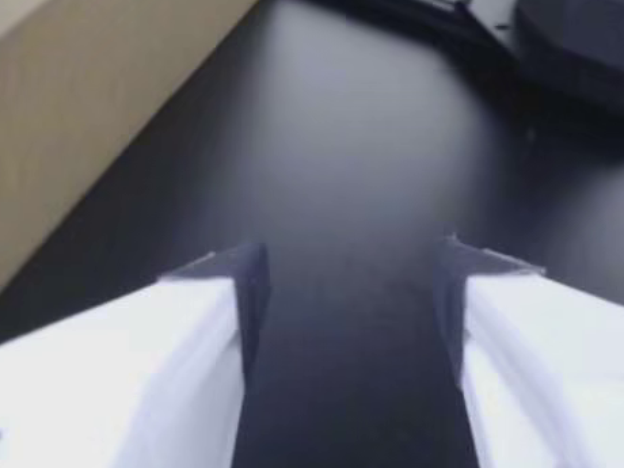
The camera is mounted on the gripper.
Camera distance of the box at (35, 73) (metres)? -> It's 0.345 m away.
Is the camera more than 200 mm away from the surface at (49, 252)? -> Yes
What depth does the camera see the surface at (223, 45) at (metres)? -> Roughly 0.540 m from the viewpoint.
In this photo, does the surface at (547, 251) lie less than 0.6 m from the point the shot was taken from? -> Yes
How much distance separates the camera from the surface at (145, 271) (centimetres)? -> The depth is 40.8 cm.
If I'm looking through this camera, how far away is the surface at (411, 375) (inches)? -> Close to 15.3 in.
